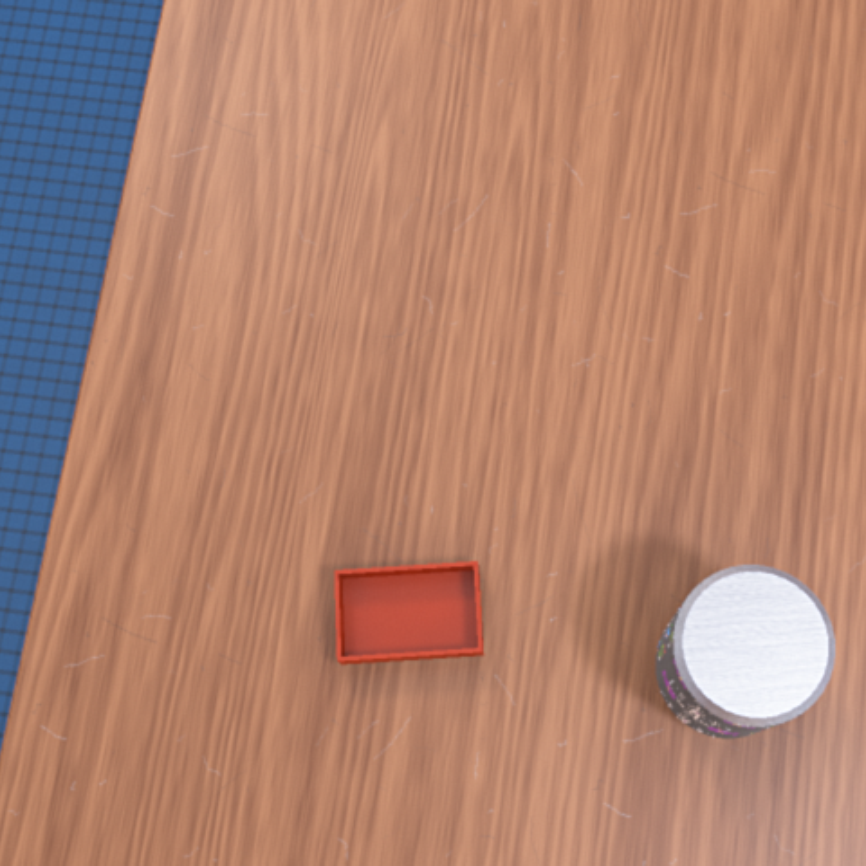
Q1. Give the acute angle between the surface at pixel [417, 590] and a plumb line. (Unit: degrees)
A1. 90°

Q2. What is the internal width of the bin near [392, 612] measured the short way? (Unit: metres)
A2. 0.04 meters

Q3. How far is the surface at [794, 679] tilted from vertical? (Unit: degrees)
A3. 90°

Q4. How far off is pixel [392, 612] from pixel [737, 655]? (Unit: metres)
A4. 0.20 meters

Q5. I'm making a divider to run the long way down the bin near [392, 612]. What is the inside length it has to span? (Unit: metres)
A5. 0.07 meters

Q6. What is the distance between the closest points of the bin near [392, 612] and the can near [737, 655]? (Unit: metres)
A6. 0.09 meters

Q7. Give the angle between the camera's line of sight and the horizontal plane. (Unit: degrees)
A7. 75°

